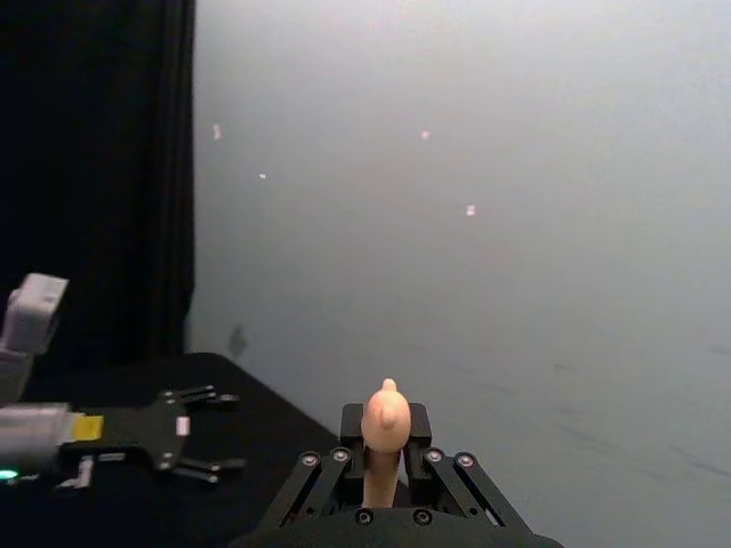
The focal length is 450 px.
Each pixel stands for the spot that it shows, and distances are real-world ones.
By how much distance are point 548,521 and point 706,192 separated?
345 millimetres

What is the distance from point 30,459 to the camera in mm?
350

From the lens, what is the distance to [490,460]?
19.73 inches

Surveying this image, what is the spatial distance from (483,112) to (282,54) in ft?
1.320

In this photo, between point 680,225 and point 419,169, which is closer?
point 680,225

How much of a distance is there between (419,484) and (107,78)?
98.1 cm

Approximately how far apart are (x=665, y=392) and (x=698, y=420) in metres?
0.030

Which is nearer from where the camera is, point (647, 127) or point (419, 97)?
point (647, 127)

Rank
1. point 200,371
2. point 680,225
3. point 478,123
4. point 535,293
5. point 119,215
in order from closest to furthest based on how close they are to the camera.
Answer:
point 680,225 → point 535,293 → point 478,123 → point 200,371 → point 119,215

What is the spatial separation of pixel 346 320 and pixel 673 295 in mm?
403

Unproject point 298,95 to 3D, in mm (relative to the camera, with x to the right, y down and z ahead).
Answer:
(-102, -282, 707)

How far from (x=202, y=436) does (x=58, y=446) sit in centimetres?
28.9

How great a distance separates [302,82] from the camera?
69.8cm

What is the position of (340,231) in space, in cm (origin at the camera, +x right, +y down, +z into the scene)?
(-3.3, -6.2, 65.4)

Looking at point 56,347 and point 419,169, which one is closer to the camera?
point 419,169

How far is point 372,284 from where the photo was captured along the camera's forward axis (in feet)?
2.017

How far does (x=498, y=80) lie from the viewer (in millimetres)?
472

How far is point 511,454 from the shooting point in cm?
48.3

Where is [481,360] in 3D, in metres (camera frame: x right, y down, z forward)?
(0.132, 0.097, 0.504)

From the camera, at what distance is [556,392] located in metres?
0.447

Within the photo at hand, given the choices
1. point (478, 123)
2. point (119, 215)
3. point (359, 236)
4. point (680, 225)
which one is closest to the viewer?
point (680, 225)

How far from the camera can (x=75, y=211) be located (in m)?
0.858

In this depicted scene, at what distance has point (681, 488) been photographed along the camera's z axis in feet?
1.233
